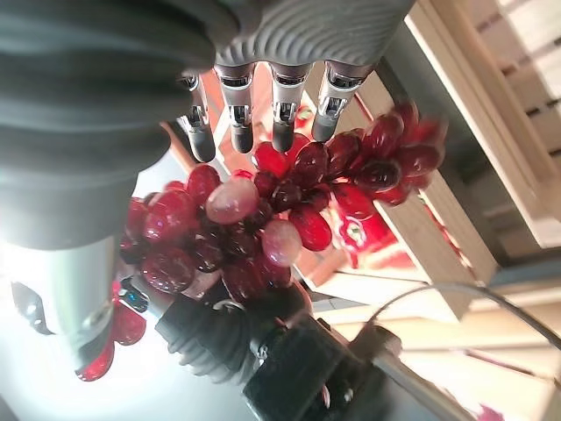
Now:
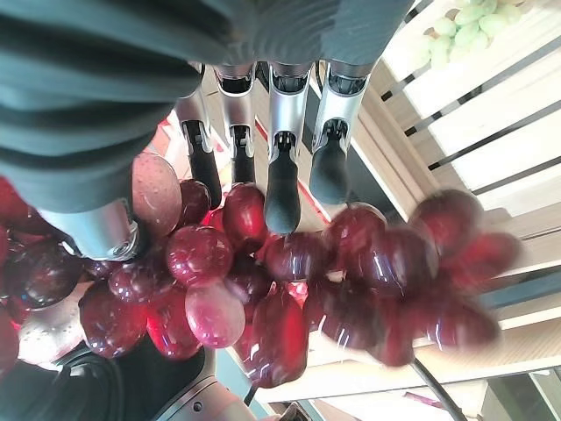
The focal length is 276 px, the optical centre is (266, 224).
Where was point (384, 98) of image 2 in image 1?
[477, 30]
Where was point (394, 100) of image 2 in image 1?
[489, 32]
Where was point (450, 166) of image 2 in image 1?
[550, 112]
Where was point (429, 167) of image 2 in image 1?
[525, 114]
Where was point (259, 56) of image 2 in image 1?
on the gripper
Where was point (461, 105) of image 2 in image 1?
out of view
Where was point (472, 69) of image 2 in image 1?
out of view
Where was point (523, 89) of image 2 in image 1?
out of view
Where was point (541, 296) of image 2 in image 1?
out of view
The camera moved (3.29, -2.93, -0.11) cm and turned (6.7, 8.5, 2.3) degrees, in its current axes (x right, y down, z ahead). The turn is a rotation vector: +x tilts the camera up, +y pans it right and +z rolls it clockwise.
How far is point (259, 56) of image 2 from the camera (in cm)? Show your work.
Same point in image 1: it moves with the camera, so can't triangulate
Estimated depth ≈ 6.8 cm
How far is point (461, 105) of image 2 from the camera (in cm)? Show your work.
Same point in image 1: out of view, so can't triangulate
Estimated depth ≈ 41.7 cm
